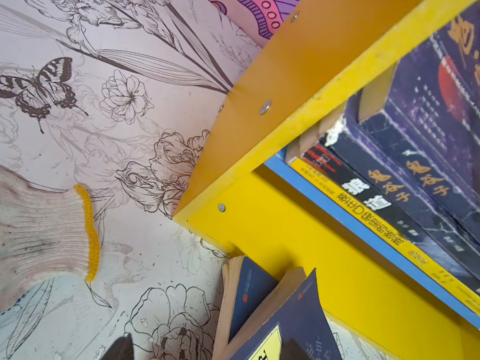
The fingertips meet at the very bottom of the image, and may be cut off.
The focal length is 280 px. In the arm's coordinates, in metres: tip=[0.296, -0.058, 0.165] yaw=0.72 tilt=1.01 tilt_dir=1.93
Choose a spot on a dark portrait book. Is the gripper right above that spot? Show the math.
Dark portrait book: at (444, 114)
Spot straight below the gripper: (110, 346)
Offset right in the picture ≈ 0.114 m
Offset up in the picture ≈ 0.106 m
Picture right, in the arm's axes = (cos(yaw), sin(yaw)) = (cos(0.72), sin(0.72)) = (0.752, 0.659)
Picture up, in the arm's axes = (-sin(yaw), cos(yaw)) = (-0.659, 0.752)
Move = offset right × picture right + offset up × picture up = 0.114 × (0.752, 0.659) + 0.106 × (-0.659, 0.752) = (0.016, 0.155) m
Target = tip + move = (0.296, -0.058) + (0.016, 0.155) = (0.312, 0.097) m
Length of the move = √(0.016² + 0.155²) = 0.156 m
Lined up (within 0.02 m)? 0.156 ≥ 0.02, so no
